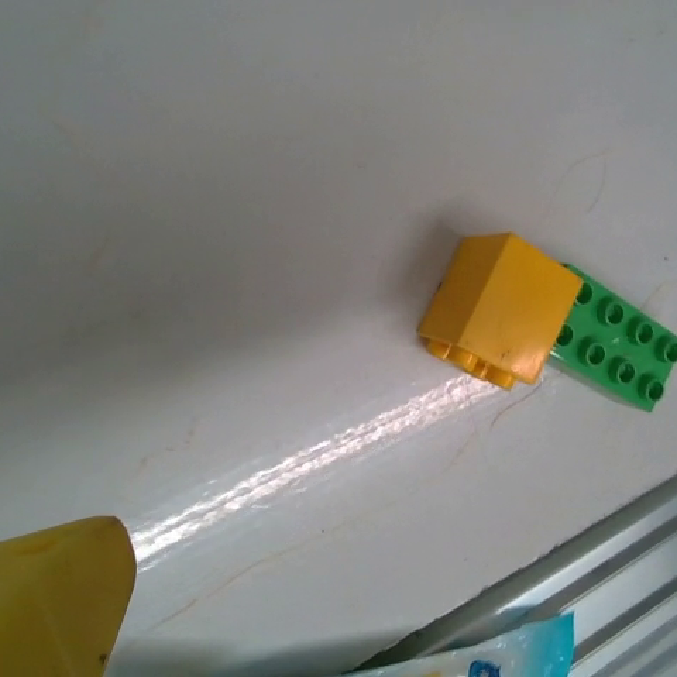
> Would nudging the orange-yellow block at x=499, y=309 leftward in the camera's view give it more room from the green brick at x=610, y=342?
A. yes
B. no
A
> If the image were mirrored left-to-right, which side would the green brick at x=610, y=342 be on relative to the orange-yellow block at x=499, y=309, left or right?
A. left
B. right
A
